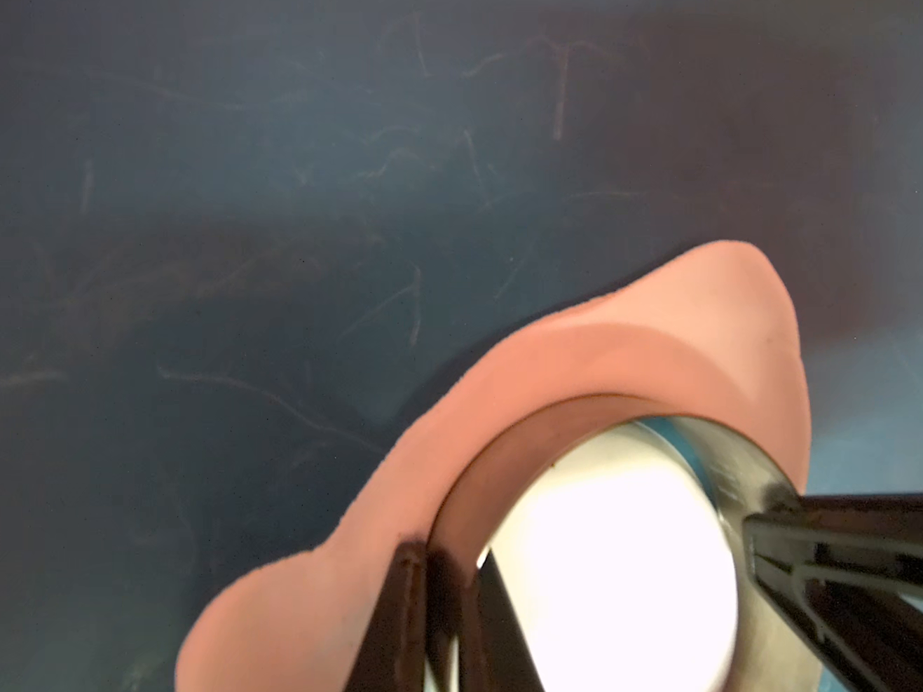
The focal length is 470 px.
- In a top-to-bottom list of what's in the photo, would the dough @ (614, 345) be placed after the dumpling wrapper @ (614, 571)?
- No
- If you stood in front of the camera, facing it, which way, right or left, would you turn your head to look straight at the dough @ (614, 345)?
- Left
